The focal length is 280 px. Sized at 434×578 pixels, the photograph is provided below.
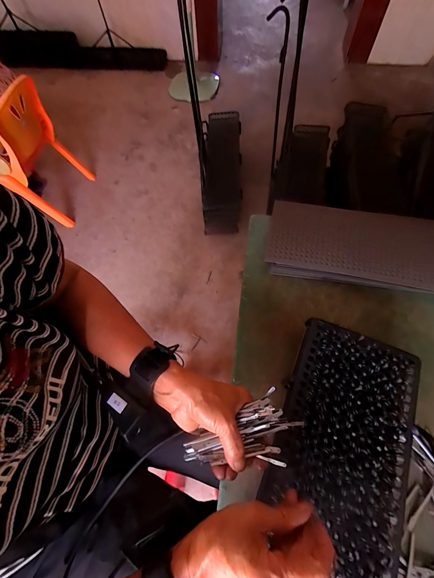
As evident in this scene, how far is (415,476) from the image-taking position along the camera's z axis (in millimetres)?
365

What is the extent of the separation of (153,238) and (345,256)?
3.108 feet

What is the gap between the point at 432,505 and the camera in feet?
1.130

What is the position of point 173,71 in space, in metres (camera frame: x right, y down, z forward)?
(-0.264, -1.314, 1.667)

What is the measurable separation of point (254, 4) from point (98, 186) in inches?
70.38

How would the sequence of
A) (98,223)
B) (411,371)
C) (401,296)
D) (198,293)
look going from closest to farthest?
(411,371)
(401,296)
(198,293)
(98,223)

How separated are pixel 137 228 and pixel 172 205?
0.698 feet

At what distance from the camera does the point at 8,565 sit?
29.7 cm

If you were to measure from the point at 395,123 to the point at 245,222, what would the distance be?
70.0 cm

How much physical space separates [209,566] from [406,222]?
1.871 feet

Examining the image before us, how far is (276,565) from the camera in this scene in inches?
8.10

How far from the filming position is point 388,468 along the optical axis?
0.301m

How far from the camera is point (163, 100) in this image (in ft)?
5.124

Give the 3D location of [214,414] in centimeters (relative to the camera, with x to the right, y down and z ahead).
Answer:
(-0.3, 12.6, 27.9)

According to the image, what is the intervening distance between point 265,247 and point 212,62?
66.44 inches

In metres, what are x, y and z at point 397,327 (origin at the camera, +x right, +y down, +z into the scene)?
(0.296, 0.063, 0.454)

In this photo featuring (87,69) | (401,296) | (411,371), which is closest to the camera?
(411,371)

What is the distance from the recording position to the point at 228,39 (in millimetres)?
1820

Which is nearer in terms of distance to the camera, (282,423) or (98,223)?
(282,423)

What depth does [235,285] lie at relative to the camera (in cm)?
115.3

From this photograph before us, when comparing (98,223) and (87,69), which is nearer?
(98,223)

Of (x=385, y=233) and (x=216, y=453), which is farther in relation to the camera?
(x=385, y=233)

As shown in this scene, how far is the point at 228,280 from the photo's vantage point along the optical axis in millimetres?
1159
